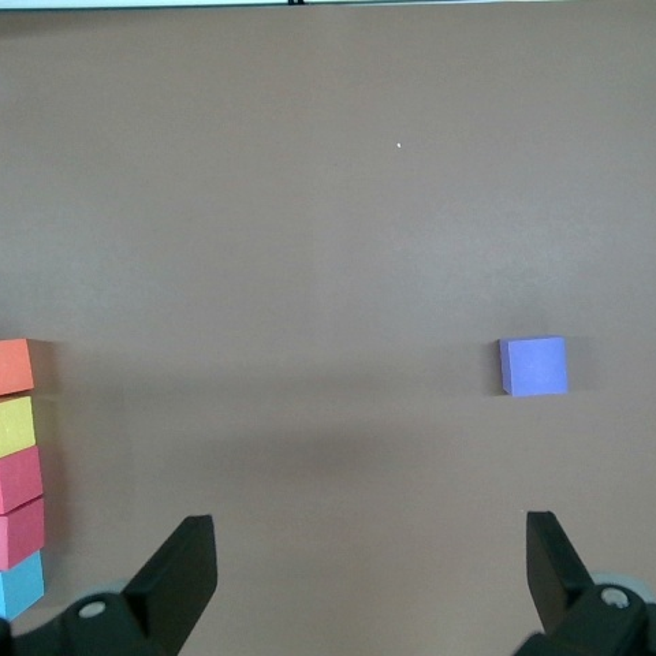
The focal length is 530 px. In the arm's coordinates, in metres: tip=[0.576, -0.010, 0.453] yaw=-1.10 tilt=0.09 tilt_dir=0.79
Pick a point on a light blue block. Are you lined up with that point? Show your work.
Light blue block: pixel (532, 361)
Where the gripper would land: (405, 370)
Error right in the image: about 0.136 m
Error up in the image: about 0.013 m
Image right, in the arm's axes = (cos(yaw), sin(yaw)) = (cos(-1.10), sin(-1.10)) = (0.454, -0.891)
Image up, in the arm's axes = (-sin(yaw), cos(yaw)) = (0.891, 0.454)
Move = error right * image right + error up * image up = 0.136 * (0.454, -0.891) + 0.013 * (0.891, 0.454) = (0.073, -0.115) m
New position = tip + move = (0.576, -0.010) + (0.073, -0.115) = (0.649, -0.125) m
Length of the move = sqrt(0.073^2 + (-0.115)^2) = 0.136 m
Lined up (within 0.02 m)? 0.136 >= 0.02, so no
